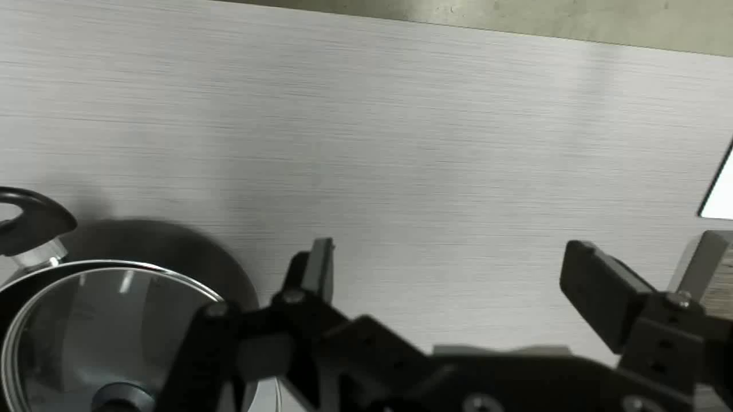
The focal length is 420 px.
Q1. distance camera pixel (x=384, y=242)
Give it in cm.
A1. Maybe 49.3cm.

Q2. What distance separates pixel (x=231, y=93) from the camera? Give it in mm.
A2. The camera is 398mm from pixel (x=231, y=93).

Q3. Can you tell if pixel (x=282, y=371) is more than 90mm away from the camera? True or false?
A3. True.

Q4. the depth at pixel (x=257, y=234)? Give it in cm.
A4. Maybe 46.1cm.

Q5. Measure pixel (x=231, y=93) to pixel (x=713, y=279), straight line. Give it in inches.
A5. Just about 25.8in.

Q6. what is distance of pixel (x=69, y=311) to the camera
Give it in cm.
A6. Close to 45.3cm.

